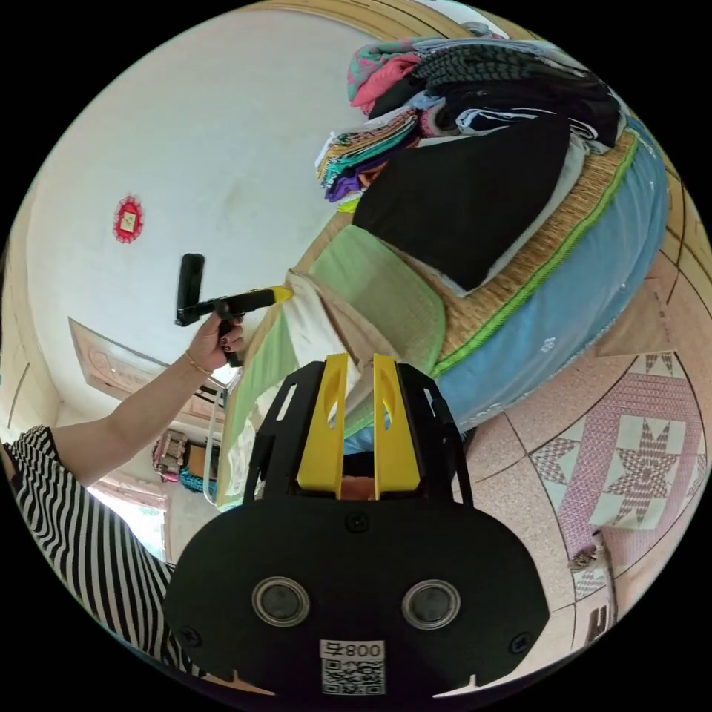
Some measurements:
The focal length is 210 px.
Question: Need depth of the surface at (247, 266) from the camera. No need to be exact. Tell me briefly.
Answer: Somewhere near 43 in.

Question: is the surface at (398, 492) closer than 1 in to the camera
Answer: no

Question: From where this photo was taken, how far away is the surface at (197, 374)? No need to be exact. Tell me briefly.
Answer: Around 14 in.

Question: Looking at this photo, what's the depth of the surface at (185, 463)? No need to be exact. Tell me briefly.
Answer: Depth: 80 in.

Question: The surface at (170, 354): less than 100 in from camera?
Answer: yes

Question: distance from camera to the surface at (534, 395)? No need to be exact. Tell me briefly.
Answer: Its depth is about 24 in.

Question: What depth would a depth sensor at the camera report for the surface at (500, 447)? No need to be exact. Tell me briefly.
Answer: It's about 26 in away.

